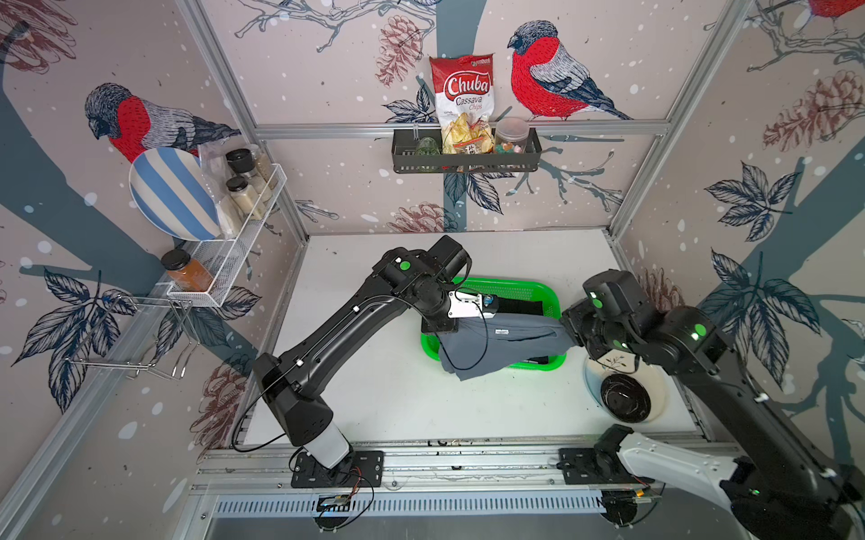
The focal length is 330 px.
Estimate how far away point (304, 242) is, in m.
1.265
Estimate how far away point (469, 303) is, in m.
0.599
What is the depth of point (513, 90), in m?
0.907
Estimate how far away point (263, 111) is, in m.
0.917
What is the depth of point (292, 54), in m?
0.828
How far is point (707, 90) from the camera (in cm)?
84.6
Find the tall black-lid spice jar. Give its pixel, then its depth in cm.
(241, 160), 79.3 cm
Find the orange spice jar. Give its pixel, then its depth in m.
(185, 272), 0.618 m
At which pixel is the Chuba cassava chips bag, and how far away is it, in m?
(463, 85), 0.798 m
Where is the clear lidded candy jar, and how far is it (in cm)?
(511, 132), 83.3 cm
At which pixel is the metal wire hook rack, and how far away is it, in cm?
(138, 334), 57.3 cm
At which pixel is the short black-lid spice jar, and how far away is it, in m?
(243, 193), 0.767 m
